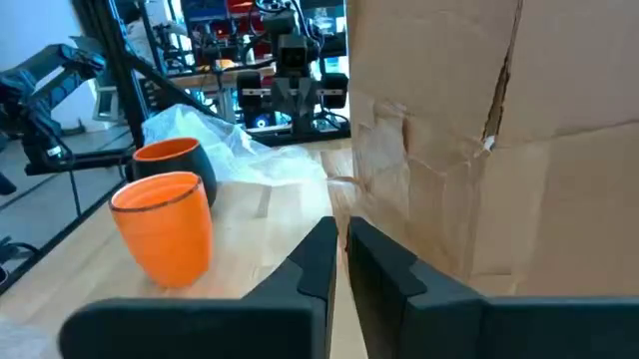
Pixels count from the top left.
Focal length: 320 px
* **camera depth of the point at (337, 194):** 48.1cm.
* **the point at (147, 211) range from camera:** 27.8cm.
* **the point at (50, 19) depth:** 295.6cm.
